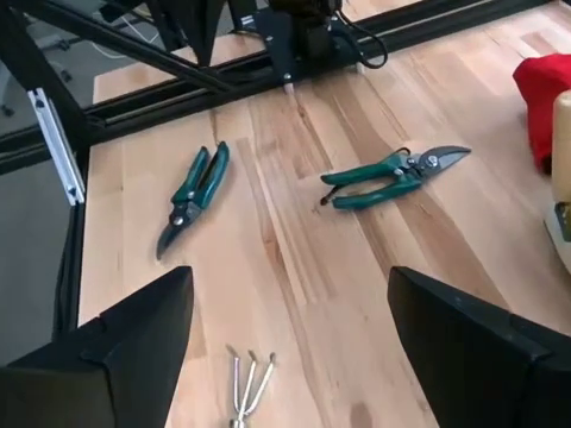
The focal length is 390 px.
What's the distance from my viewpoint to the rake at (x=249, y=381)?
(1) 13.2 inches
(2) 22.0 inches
(1)
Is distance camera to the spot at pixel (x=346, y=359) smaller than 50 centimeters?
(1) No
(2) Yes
(2)
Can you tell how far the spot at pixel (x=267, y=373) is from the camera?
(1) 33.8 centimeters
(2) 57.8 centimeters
(1)
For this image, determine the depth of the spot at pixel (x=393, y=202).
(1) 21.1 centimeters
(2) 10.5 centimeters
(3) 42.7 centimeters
(3)
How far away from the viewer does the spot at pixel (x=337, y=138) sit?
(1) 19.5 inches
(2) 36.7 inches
(1)
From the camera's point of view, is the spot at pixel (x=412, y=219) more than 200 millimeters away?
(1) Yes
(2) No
(1)
